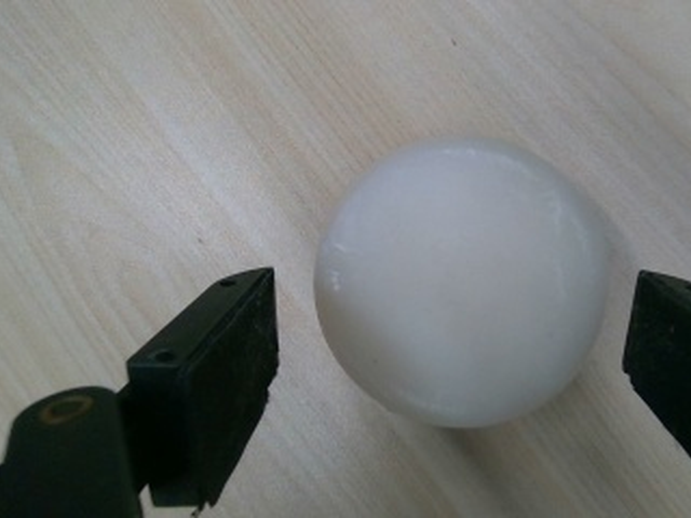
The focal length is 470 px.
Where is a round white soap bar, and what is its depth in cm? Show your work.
Pixel: (461, 275)
Opposite edges: (393, 408), (532, 154)
Span in pixels = √((532 - 393)² + (408 - 154)²) = 290 px
Physical span ≈ 6.1 cm
Distance from the camera = focal length × physical span / span in pixels = 470 × 6.1 / 290 = 9.9 cm
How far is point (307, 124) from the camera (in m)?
0.135
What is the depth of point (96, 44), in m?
0.139
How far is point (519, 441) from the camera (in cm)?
13.2
